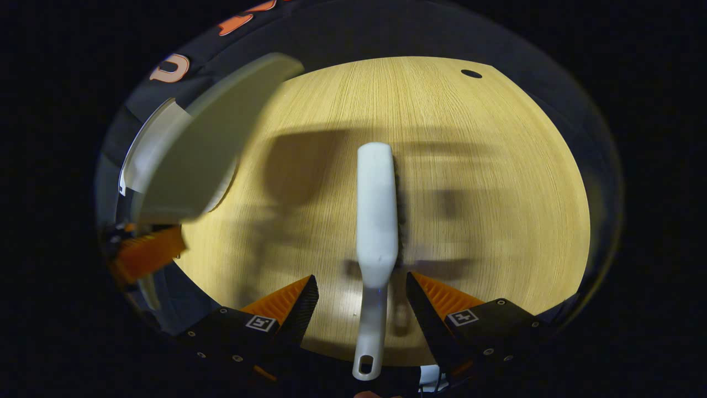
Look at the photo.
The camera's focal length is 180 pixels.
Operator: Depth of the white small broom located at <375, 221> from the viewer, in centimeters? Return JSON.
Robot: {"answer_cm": 14.5}
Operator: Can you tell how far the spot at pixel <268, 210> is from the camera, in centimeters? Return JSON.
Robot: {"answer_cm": 24.0}
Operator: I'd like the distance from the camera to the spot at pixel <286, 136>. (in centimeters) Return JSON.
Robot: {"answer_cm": 27.8}
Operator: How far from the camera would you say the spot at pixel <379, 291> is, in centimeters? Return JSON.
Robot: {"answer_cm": 12.8}
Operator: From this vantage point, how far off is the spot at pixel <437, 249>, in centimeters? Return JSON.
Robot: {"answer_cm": 16.0}
